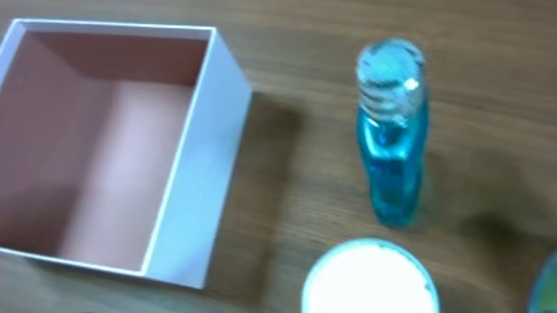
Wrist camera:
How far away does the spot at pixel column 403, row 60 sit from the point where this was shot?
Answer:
Roughly 0.199 m.
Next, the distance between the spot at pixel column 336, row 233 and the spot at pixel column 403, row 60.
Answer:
Somewhere around 0.186 m.
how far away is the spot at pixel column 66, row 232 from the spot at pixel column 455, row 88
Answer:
Roughly 0.376 m.
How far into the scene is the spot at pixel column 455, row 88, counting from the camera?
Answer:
I'd estimate 0.373 m.
